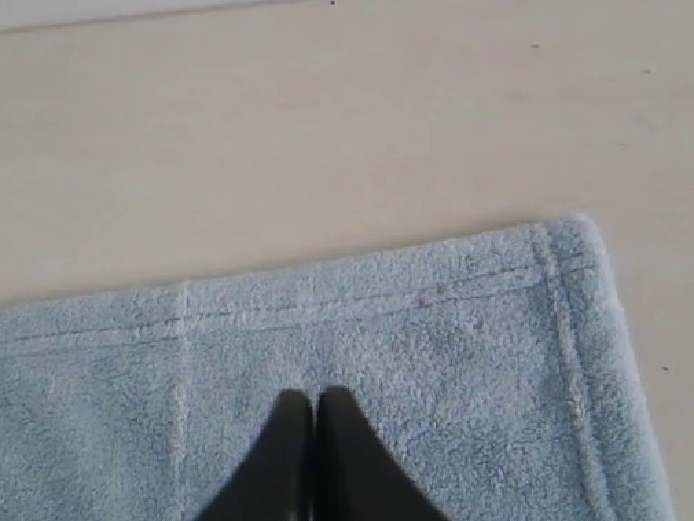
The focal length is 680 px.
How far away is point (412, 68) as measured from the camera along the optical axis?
0.882 feet

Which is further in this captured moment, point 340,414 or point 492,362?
point 492,362

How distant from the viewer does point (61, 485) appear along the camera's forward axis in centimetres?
24.6

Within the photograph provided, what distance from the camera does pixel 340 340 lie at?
0.792 ft

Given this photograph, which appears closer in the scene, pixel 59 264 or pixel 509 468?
pixel 509 468

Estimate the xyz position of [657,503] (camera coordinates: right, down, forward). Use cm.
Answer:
(9.2, 7.2, 20.6)

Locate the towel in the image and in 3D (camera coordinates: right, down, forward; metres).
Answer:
(430, 342), at (0.029, 0.029, 0.236)

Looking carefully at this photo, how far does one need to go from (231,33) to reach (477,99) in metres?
0.11

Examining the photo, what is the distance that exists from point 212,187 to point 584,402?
0.519 ft

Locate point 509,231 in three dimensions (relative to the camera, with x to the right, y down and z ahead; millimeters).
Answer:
(57, -10, 241)

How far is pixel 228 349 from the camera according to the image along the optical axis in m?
0.25

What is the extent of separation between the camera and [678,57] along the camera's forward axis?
0.25 meters

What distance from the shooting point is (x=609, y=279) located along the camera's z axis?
0.23 m

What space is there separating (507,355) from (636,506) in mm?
57

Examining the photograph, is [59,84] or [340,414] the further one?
[59,84]

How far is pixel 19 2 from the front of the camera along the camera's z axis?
0.31 m

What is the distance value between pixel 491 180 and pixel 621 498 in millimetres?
112

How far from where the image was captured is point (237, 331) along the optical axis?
250 mm
